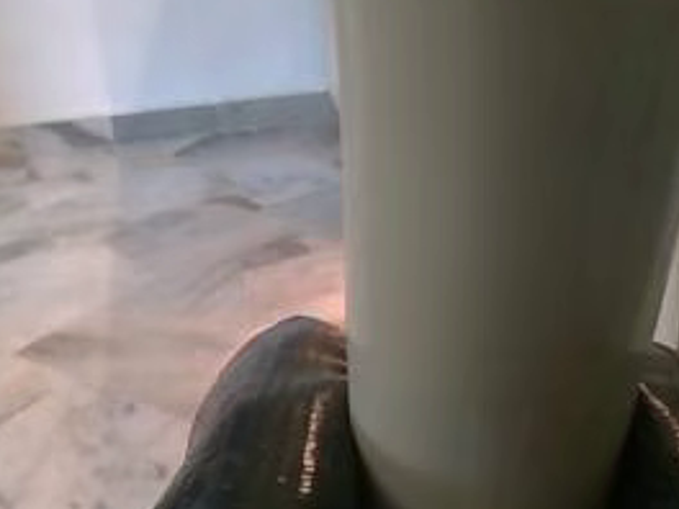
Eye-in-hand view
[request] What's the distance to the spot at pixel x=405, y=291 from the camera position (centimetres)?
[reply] 6.4 cm.
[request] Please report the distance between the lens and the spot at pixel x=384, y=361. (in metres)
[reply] 0.068 m.
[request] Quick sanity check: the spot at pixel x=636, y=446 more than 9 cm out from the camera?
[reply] No.
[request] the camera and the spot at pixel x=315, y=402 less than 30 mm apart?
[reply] No.
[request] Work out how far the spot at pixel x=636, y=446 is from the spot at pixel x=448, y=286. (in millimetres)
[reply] 23 mm.
